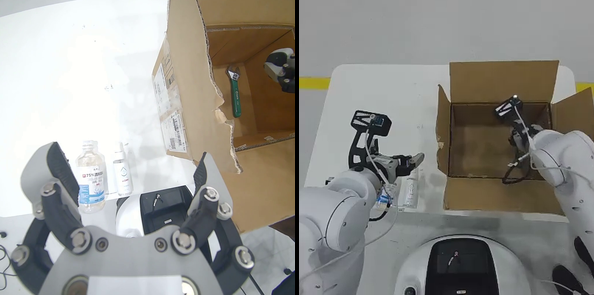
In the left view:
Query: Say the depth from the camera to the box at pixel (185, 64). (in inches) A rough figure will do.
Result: 7 in
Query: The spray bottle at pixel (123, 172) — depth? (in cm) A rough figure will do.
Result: 36 cm
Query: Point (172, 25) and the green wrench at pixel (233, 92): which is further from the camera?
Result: the green wrench at pixel (233, 92)
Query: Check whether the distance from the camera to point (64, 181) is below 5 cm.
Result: nope
